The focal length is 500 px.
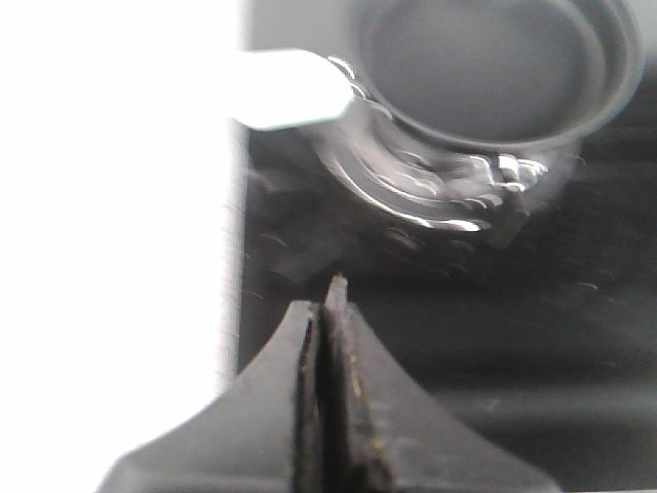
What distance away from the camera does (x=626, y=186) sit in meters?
0.352

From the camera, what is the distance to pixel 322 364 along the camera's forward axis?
110 millimetres

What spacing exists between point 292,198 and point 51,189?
180mm

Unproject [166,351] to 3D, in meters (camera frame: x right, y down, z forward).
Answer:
(-0.101, 0.079, 0.314)

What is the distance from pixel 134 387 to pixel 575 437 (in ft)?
0.830

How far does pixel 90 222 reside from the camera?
362mm

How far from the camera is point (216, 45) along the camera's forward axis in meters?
0.441

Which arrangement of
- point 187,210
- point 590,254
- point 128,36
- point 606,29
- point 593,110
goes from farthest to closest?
point 128,36
point 187,210
point 590,254
point 606,29
point 593,110

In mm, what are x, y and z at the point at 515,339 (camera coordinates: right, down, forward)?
(112, 70, 305)

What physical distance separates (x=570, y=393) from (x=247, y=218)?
22.9cm

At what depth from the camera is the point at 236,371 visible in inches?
11.94

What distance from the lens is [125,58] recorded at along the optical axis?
43.7cm

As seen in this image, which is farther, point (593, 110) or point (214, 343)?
point (214, 343)

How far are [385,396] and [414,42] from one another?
30.6 cm

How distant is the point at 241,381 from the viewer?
0.082 metres

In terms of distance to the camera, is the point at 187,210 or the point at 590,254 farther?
the point at 187,210

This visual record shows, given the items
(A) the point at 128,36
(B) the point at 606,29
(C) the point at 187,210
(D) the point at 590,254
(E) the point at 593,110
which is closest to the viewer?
(E) the point at 593,110

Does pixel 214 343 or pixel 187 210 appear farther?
pixel 187 210

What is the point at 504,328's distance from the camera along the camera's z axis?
308 mm

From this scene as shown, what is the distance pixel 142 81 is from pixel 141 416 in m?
0.269

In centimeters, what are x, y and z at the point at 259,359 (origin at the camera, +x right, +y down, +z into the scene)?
(-1.3, 2.5, 9.1)

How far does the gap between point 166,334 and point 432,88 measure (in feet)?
0.756

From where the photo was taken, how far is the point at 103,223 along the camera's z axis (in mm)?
361
